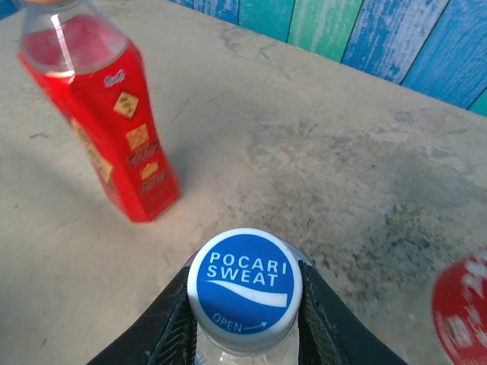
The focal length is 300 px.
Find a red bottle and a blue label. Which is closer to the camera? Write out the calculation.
Red bottle: at (85, 64), depth ≈ 15.5 cm
Blue label: at (246, 277), depth ≈ 7.9 cm
Compare the depths: 7.9 < 15.5
Closer to the camera: blue label
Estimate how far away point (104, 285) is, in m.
0.260
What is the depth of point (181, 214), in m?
0.301
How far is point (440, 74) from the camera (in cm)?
40.3
